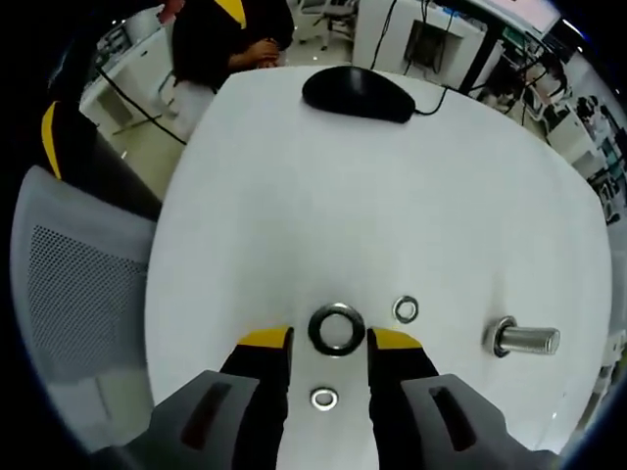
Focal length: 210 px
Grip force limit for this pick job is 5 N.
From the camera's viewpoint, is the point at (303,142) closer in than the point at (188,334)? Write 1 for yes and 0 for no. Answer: 0
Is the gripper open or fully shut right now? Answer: Open
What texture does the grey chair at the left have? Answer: Perforated mesh pattern
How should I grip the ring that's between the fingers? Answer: Close gently on its outer edges
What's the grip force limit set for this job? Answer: 5 N
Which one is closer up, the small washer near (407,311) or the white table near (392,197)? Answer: The small washer is closer.
